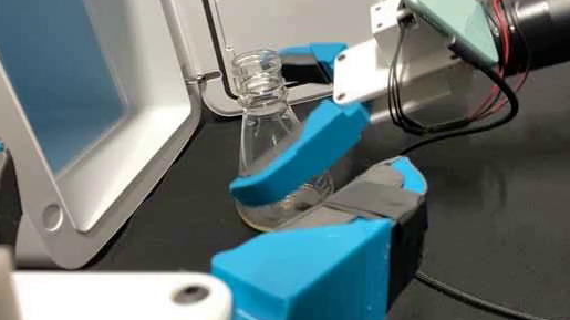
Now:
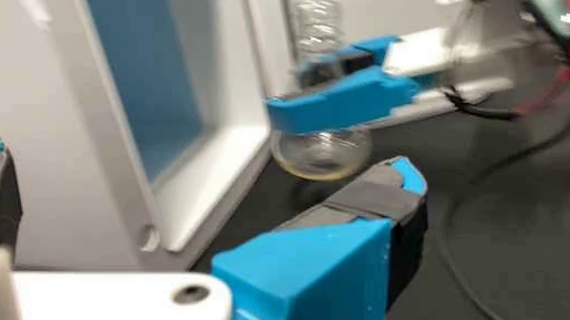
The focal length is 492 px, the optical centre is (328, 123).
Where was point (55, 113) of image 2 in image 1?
out of view
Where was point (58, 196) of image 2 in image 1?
out of view
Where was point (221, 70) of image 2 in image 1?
[137, 50]
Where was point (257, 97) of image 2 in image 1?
[178, 77]
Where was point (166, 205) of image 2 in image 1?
[79, 189]
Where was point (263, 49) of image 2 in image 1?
[180, 27]
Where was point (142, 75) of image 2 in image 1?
[48, 57]
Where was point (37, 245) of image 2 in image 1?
out of view
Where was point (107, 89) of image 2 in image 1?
out of view
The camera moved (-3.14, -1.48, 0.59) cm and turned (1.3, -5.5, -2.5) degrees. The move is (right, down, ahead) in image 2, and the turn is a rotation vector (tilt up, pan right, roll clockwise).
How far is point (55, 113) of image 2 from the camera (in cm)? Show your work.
In image 1: out of view, so can't triangulate
Estimated depth ~ 29.8 cm
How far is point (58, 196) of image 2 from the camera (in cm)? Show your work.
In image 1: out of view, so can't triangulate
Estimated depth ~ 32.4 cm
